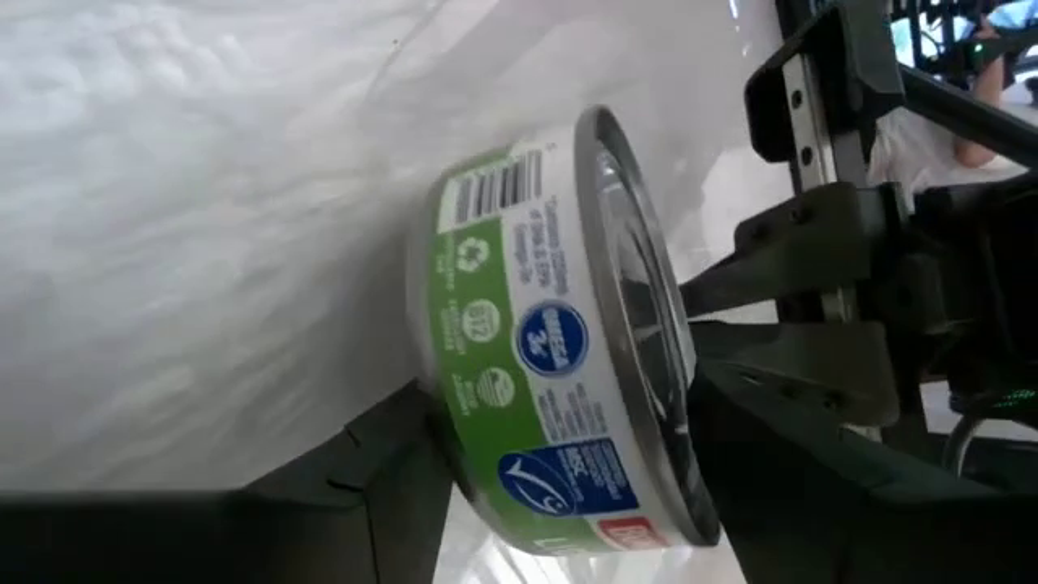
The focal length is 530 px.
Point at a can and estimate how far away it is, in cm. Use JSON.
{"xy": [545, 310], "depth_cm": 7.7}
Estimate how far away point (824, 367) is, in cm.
14.4
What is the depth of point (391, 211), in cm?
11.9
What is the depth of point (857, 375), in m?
0.14
